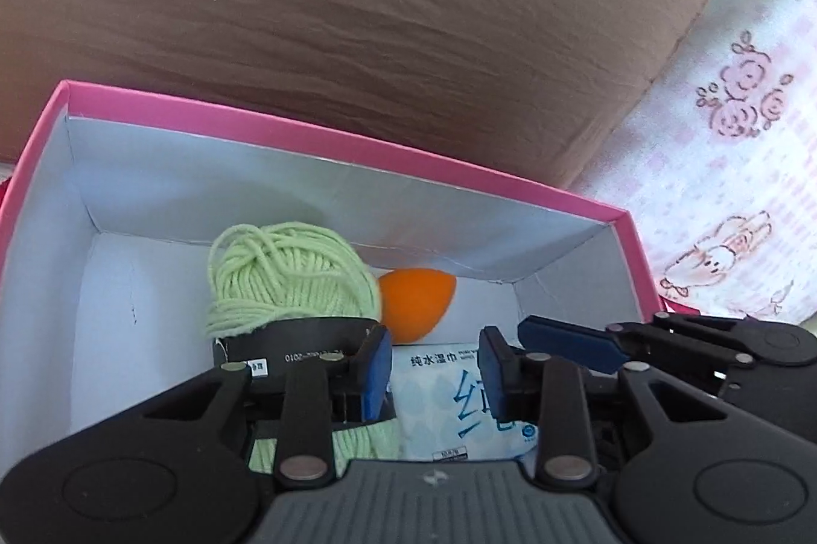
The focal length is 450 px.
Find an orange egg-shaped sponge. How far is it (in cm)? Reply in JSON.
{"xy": [417, 303], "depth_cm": 24.2}
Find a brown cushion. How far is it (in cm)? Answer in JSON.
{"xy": [367, 40], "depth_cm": 17.1}
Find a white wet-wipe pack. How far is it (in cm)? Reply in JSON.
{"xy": [446, 403], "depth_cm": 23.2}
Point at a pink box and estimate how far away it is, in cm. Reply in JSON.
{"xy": [330, 137], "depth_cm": 16.3}
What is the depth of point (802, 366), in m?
0.130
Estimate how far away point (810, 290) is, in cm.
48.0
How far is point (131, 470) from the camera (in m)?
0.050
